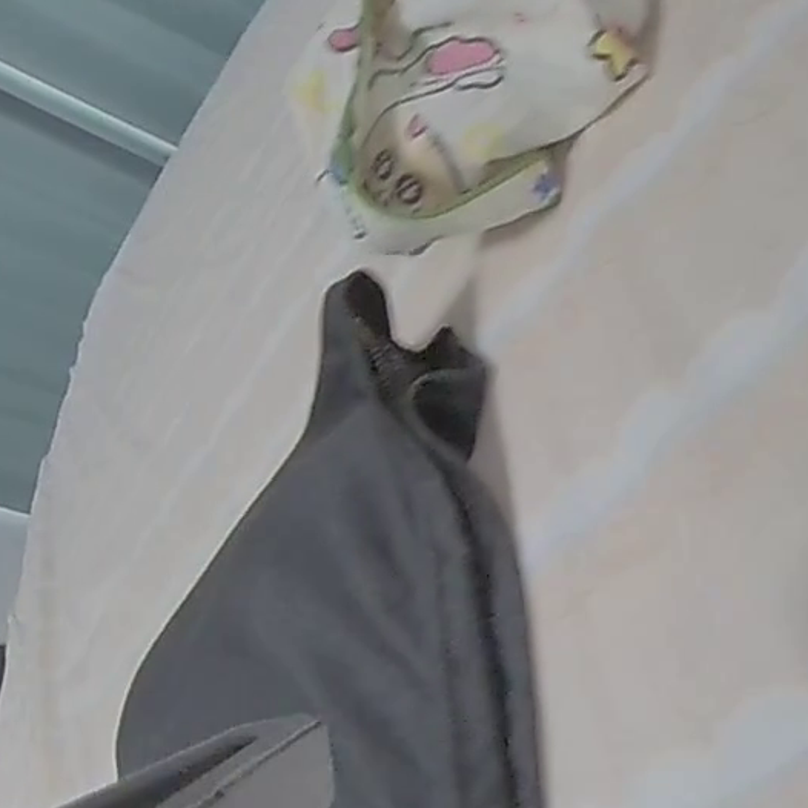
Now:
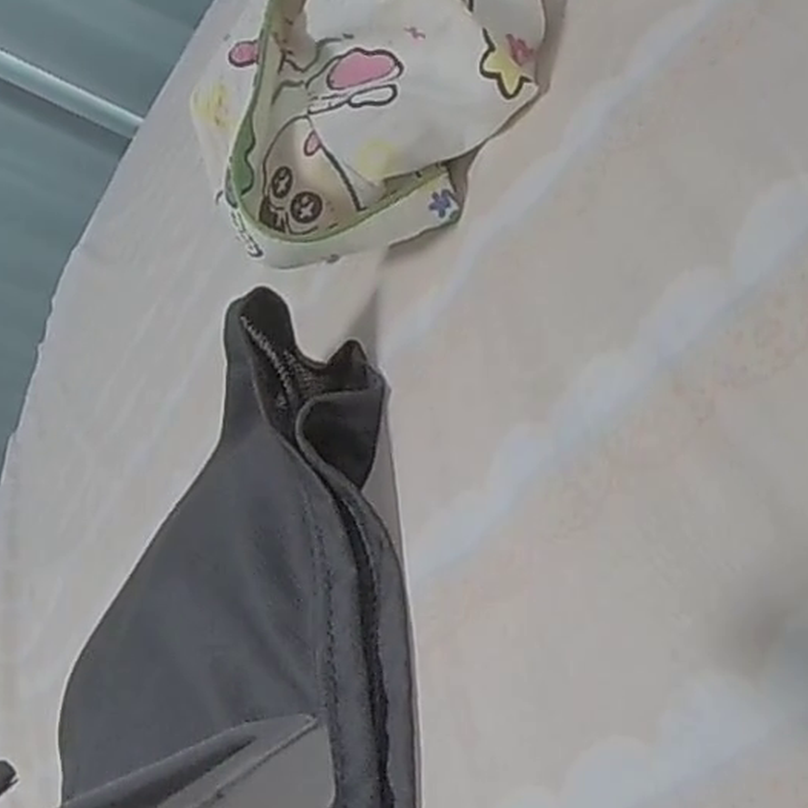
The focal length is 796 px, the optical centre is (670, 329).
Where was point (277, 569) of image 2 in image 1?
[380, 550]
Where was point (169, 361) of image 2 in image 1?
[228, 368]
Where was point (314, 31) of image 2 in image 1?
[410, 20]
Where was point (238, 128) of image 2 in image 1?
[341, 110]
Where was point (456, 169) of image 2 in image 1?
[557, 153]
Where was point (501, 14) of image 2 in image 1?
[605, 1]
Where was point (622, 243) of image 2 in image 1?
[751, 209]
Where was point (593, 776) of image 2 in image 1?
[754, 728]
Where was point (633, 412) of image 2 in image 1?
[778, 366]
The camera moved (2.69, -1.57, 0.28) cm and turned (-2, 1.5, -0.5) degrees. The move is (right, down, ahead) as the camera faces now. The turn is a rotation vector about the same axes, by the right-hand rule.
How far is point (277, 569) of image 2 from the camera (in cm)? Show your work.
Same point in image 1: (380, 550)
Lens distortion: too large to triangulate
Depth by eye ≈ 22.2 cm
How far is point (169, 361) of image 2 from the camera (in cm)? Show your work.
Same point in image 1: (228, 368)
Lens distortion: too large to triangulate
Depth by eye ≈ 46.9 cm
